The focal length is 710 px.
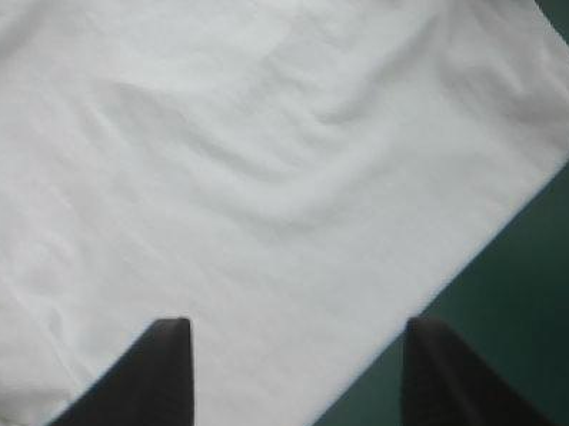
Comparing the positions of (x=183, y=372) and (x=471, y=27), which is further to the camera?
(x=471, y=27)

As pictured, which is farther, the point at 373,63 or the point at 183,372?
the point at 373,63

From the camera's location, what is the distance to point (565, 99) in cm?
48.5

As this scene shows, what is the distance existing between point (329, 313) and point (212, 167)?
10.9cm

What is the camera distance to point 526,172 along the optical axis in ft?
1.543

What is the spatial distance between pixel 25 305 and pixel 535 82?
357 millimetres

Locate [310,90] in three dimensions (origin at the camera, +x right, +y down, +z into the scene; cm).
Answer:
(1.7, -7.8, 44.7)

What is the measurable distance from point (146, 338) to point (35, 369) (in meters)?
0.252

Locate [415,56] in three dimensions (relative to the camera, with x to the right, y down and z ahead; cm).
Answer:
(8.9, -10.7, 47.5)

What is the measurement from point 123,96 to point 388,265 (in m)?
0.186

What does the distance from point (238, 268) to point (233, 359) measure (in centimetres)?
5.0

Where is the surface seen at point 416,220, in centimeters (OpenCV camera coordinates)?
(8.2, 0.5, 43.9)

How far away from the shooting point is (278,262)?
409 mm

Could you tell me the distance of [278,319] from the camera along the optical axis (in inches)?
15.72

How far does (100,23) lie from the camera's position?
1.390 ft

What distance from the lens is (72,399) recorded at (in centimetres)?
33.8

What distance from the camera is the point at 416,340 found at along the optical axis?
10.8 centimetres

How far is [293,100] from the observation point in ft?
1.451

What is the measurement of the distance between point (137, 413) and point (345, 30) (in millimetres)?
410

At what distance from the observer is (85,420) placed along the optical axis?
0.280 feet
